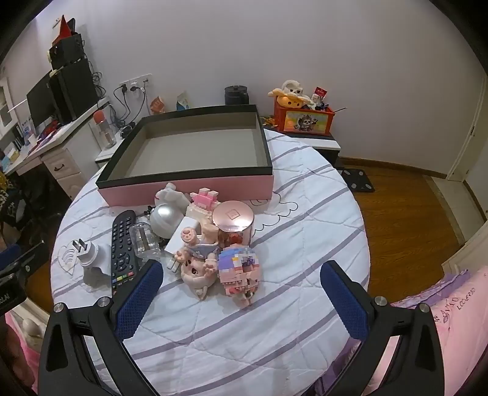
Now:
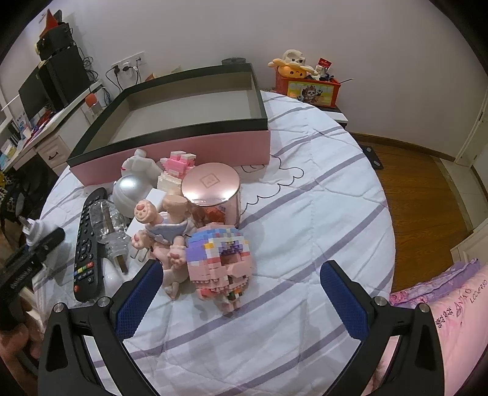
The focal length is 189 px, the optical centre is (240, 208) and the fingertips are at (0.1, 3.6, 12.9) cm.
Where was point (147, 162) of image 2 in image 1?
[179, 194]
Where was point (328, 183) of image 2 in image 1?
[316, 214]
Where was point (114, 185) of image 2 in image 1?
[151, 211]
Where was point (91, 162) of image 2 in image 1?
[120, 187]
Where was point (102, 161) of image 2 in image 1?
[132, 188]
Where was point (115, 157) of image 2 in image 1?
[146, 187]
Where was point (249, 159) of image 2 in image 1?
[257, 196]
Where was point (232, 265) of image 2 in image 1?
[249, 272]
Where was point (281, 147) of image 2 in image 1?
[280, 185]
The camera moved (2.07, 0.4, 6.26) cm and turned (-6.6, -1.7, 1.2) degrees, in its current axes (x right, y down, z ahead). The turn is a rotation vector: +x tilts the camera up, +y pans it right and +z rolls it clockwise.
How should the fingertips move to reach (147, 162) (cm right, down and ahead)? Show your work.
In image 1: (179, 194)
Lens distortion: too large to triangulate
Estimated depth ≈ 17.0 cm
Right of the camera ≈ -9.4 cm
Down from the camera ≈ -4.7 cm
From the fingertips = (right, down, depth) − fingertips = (-9.4, -4.7, 17.0) − (0.1, 3.6, 12.9) = (-9.5, -8.3, 4.1) cm
Is that point where the fingertips would close? no
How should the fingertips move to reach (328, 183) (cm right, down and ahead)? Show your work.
In image 1: (316, 214)
Lens distortion: small
Corrected for the turn = (316, 214) rotated by (6.6, 1.7, -1.2) degrees = (323, 190)
Disparity in y = 190 − 183 = 7 px, too small to triangulate
Estimated depth ≈ 18.8 cm
Right of the camera ≈ 9.5 cm
Down from the camera ≈ -2.7 cm
From the fingertips = (right, down, depth) − fingertips = (9.5, -2.7, 18.8) − (0.1, 3.6, 12.9) = (9.4, -6.3, 5.9) cm
Is that point where the fingertips would close? no
